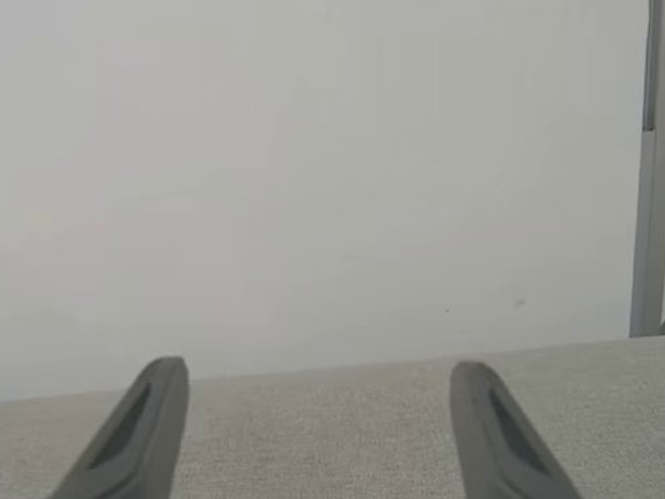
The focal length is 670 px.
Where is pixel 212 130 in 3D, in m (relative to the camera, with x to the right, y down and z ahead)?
(-0.099, -0.097, 0.545)

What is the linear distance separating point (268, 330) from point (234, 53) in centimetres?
24.3

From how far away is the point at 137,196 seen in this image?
1.843 feet

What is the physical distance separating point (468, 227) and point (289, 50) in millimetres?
210

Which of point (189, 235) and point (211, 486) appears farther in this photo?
point (189, 235)

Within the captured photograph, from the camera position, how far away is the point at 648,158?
1.860ft

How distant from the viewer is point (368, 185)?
22.13 inches

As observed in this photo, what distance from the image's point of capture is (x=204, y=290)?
591mm

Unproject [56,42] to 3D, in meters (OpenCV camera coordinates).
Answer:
(-0.218, -0.163, 0.519)

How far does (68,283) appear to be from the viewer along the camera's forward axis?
58.7 centimetres

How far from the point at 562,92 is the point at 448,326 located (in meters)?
0.221

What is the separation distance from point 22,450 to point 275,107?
12.28 inches

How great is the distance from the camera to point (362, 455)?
34.8cm

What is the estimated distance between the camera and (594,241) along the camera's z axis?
1.911 ft

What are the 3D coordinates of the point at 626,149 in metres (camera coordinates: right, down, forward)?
(0.241, -0.082, 0.556)

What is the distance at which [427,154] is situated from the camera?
1.818 feet

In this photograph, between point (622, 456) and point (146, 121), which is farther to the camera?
point (146, 121)

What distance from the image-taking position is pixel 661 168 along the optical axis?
57.1 cm

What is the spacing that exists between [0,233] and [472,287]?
1.366 ft

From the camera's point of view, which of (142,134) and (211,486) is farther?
(142,134)

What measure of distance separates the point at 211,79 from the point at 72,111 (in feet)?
0.387
